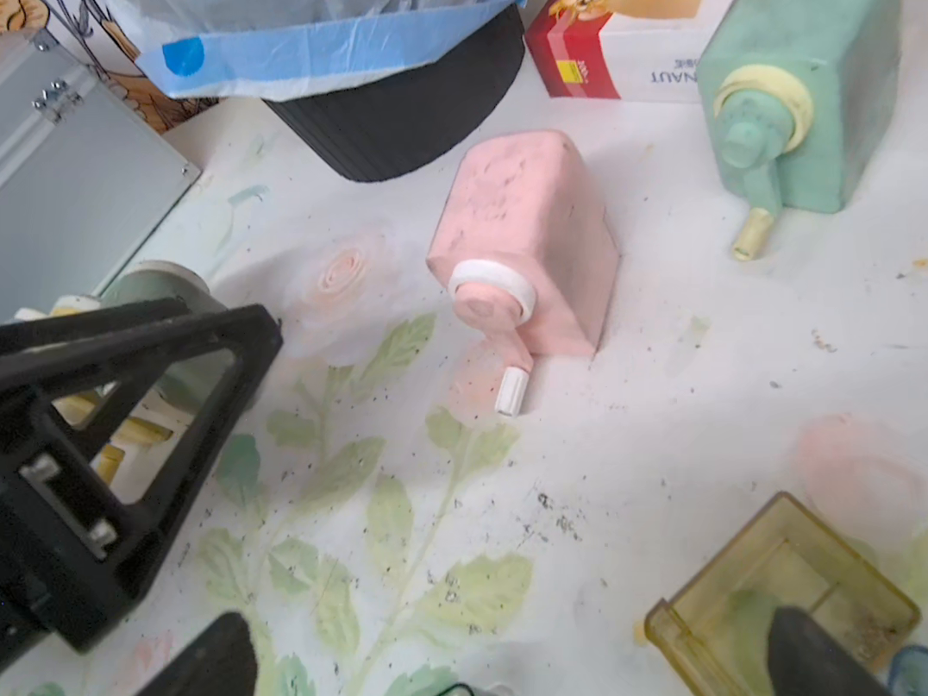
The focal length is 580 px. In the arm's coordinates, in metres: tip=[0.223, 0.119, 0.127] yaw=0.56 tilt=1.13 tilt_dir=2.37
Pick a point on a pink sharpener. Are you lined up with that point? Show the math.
Pink sharpener: at (524, 253)
Where the gripper would land, going straight down: (683, 690)
Offset right in the picture ~ -0.020 m
Offset up in the picture ~ 0.124 m
Picture right, in the arm's axes = (cos(yaw), sin(yaw)) = (cos(0.56), sin(0.56)) = (0.847, 0.531)
Picture up, in the arm's axes = (-sin(yaw), cos(yaw)) = (-0.531, 0.847)
Move = offset right * picture right + offset up * picture up = -0.020 * (0.847, 0.531) + 0.124 * (-0.531, 0.847) = (-0.083, 0.094) m
Goal = tip + move = (0.223, 0.119) + (-0.083, 0.094) = (0.140, 0.213) m
Distance to move = sqrt((-0.083)**2 + 0.094**2) = 0.125 m
Lined up (within 0.02 m)? 0.125 >= 0.02, so no
